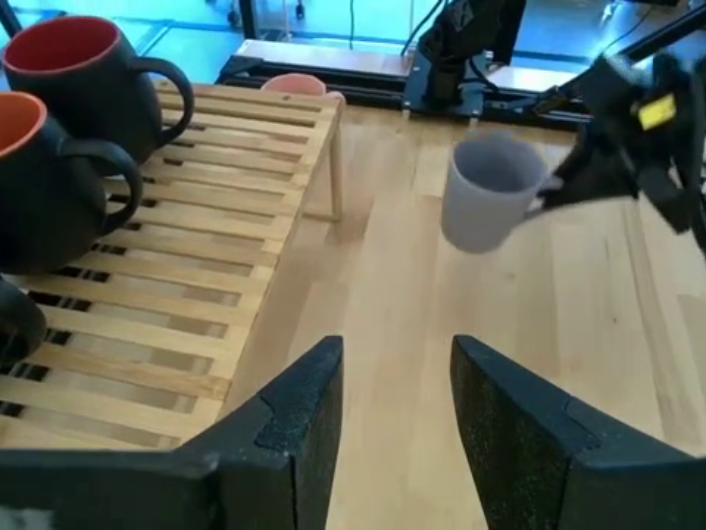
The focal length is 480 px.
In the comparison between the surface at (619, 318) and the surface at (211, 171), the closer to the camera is the surface at (211, 171).
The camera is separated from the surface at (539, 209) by 469 mm.
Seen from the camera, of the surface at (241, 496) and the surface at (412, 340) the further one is the surface at (412, 340).
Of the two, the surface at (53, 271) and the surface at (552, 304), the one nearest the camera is the surface at (53, 271).
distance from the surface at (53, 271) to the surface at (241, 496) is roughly 381 mm
